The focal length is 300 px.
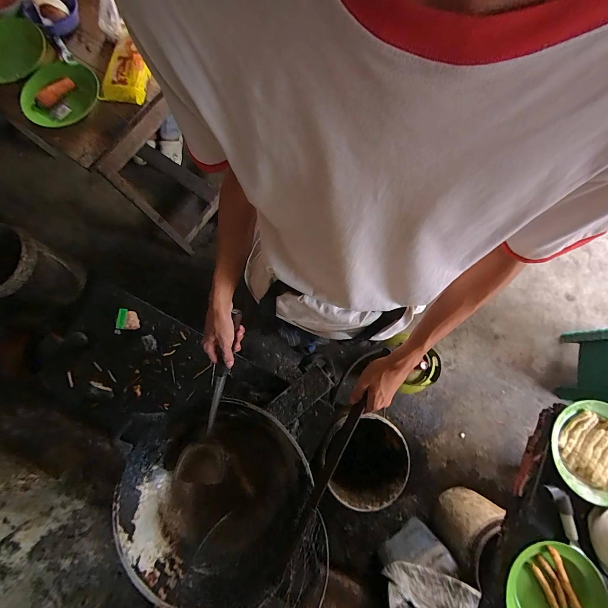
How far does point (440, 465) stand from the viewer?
1.428 meters

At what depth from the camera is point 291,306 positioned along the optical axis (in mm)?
537

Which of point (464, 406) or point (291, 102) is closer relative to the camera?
point (291, 102)

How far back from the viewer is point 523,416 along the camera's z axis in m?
1.461

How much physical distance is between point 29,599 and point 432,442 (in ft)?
4.737

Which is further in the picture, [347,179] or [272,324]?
[272,324]

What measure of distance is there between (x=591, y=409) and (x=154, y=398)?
1169 millimetres

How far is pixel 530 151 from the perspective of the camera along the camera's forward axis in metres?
0.201

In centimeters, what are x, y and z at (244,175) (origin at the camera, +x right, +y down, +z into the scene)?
(-6.0, -13.1, 30.1)

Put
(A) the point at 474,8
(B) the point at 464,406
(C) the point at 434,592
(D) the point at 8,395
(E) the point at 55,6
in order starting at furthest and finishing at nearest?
(B) the point at 464,406, (D) the point at 8,395, (C) the point at 434,592, (E) the point at 55,6, (A) the point at 474,8

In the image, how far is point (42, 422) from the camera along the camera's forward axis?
1209mm

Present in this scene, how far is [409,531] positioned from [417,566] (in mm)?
254

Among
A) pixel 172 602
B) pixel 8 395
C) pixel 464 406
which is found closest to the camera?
pixel 172 602

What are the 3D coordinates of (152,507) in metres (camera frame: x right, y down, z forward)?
(-0.357, 0.480, 0.697)

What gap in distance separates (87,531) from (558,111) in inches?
50.50

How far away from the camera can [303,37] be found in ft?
0.556

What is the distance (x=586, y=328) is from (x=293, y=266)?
1813mm

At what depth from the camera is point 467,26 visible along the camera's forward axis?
14.4cm

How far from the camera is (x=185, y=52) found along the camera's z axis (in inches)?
8.10

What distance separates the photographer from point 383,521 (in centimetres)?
136.2

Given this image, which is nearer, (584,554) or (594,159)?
(594,159)

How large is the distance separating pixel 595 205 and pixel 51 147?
212.2 centimetres

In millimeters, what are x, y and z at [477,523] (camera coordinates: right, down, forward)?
(642, 811, 1094)
